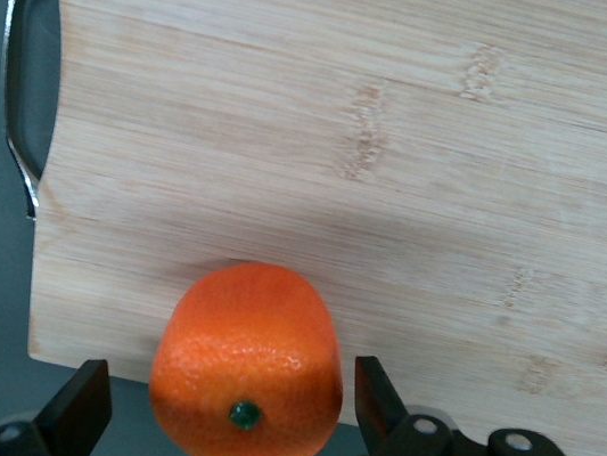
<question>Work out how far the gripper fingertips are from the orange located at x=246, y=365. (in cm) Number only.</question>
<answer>3.8</answer>
